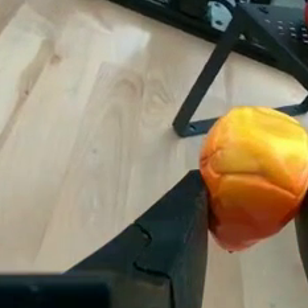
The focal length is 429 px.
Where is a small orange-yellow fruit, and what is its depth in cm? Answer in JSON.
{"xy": [254, 176], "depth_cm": 8.8}
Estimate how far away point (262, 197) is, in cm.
8.9
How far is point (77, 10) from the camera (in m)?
0.479
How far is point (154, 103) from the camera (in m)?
0.414
